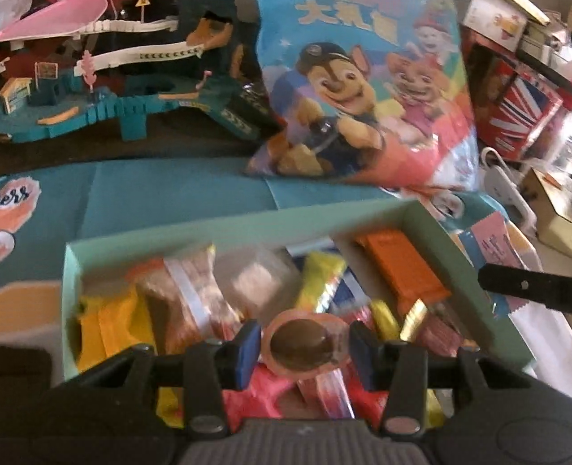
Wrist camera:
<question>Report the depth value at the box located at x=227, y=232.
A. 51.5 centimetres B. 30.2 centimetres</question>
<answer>B</answer>
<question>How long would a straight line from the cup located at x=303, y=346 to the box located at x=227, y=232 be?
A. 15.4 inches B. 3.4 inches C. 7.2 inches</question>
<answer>C</answer>
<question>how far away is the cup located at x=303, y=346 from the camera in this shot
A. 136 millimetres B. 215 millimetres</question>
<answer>A</answer>
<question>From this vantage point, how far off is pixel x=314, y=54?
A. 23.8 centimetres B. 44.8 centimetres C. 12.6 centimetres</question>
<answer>B</answer>
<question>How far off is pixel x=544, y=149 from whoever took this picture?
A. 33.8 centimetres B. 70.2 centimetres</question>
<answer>B</answer>
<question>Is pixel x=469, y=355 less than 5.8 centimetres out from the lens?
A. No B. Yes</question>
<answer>A</answer>
